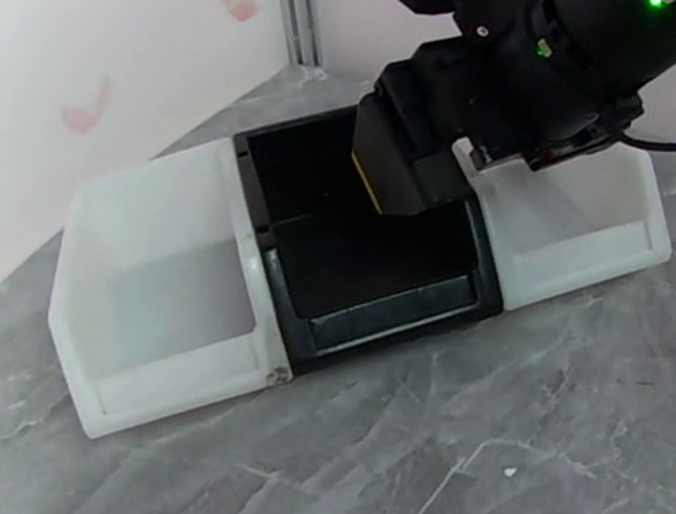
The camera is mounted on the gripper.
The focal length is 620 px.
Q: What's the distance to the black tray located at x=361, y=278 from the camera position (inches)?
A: Close to 12.8 inches.
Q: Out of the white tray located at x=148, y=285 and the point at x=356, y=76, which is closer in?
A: Going with the white tray located at x=148, y=285.
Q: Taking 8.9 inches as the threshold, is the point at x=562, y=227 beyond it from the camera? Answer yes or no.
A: Yes.
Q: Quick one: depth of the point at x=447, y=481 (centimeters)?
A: It's 28.2 centimeters away.
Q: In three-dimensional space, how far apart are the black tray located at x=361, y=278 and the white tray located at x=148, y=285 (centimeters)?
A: Roughly 18.6 centimeters.
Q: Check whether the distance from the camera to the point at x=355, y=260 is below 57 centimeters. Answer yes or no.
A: Yes.
